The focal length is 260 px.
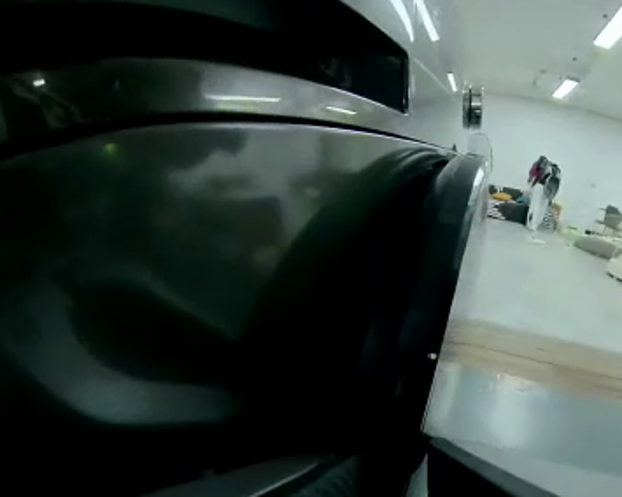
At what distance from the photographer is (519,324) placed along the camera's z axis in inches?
47.69

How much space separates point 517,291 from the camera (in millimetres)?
1626

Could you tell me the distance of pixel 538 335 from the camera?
1.067 m

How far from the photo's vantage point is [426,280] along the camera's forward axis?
97mm

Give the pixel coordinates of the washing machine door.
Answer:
(177, 321)

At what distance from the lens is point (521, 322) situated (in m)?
1.227

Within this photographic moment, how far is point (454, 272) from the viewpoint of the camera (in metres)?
0.094

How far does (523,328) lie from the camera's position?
117.3 cm

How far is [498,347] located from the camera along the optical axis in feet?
3.405
